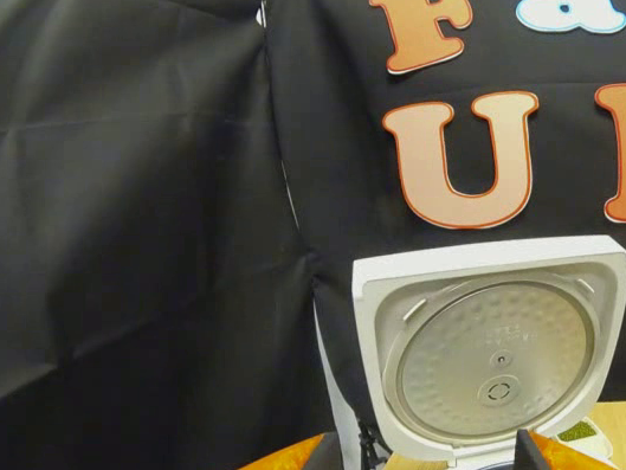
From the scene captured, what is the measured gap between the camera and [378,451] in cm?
104.8

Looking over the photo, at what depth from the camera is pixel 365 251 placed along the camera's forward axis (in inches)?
36.11

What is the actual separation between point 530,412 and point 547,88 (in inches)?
25.16

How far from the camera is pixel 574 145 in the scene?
54.8 cm

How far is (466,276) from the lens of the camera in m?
0.253

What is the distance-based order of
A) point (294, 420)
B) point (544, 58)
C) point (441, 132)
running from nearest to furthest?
point (544, 58) → point (441, 132) → point (294, 420)

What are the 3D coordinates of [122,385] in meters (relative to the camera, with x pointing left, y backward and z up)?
(0.333, -0.522, -0.250)

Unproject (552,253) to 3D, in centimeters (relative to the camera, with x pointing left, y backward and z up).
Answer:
(-17.5, -23.8, -1.2)

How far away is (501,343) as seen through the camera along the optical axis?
0.272 metres

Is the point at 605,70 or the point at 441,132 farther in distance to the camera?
the point at 441,132

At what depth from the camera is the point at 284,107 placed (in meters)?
0.986

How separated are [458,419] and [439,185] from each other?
0.563 meters

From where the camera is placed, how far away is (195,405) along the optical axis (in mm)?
639

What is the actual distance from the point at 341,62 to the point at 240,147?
1.156 feet

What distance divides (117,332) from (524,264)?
0.585 meters

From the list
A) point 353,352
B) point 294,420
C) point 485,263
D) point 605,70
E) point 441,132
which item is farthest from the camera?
point 353,352

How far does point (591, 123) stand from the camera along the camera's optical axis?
1.709 feet

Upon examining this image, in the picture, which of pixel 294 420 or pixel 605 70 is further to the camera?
pixel 294 420

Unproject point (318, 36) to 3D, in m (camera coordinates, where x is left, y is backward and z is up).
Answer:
(0.031, -0.918, 0.620)

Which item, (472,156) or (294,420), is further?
(294,420)

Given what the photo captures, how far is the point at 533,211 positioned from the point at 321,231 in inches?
21.04

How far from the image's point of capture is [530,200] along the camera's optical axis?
0.620 m

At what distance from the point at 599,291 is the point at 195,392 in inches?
26.97
